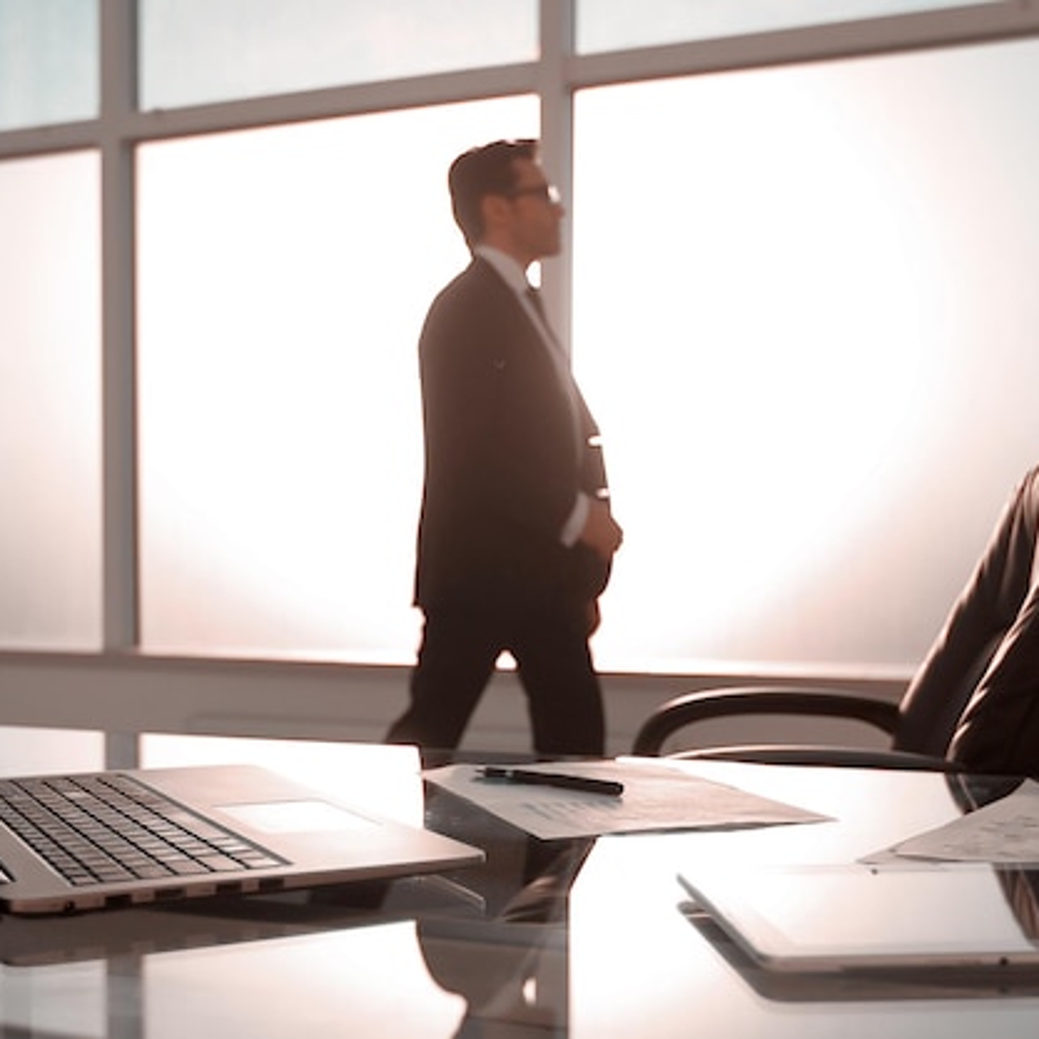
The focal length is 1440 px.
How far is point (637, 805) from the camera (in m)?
1.12
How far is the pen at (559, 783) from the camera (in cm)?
122.0
